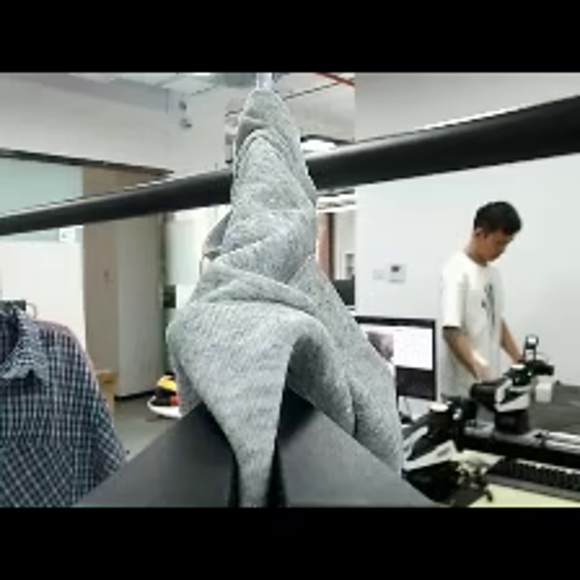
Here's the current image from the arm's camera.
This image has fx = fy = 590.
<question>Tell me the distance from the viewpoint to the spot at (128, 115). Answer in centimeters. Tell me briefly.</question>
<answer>438 centimeters.</answer>
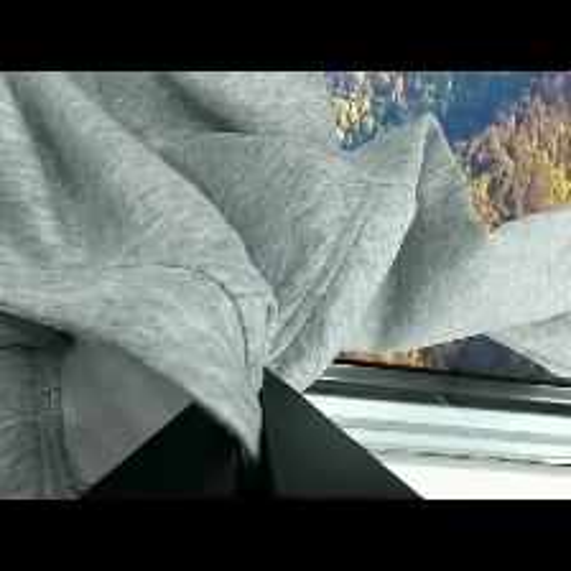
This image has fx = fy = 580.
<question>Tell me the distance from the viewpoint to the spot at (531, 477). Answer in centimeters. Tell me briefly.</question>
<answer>42 centimeters.</answer>
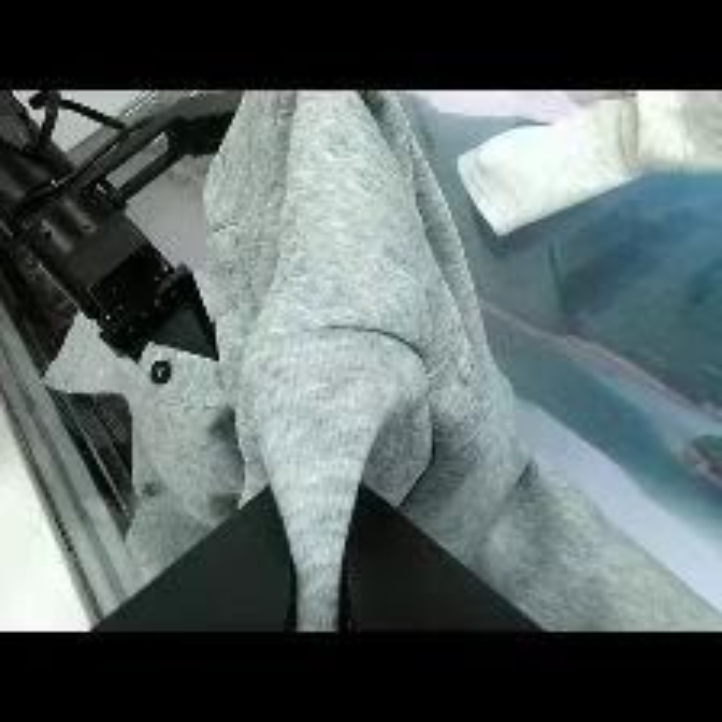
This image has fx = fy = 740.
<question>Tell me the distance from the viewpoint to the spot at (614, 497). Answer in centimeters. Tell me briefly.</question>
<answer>45 centimeters.</answer>
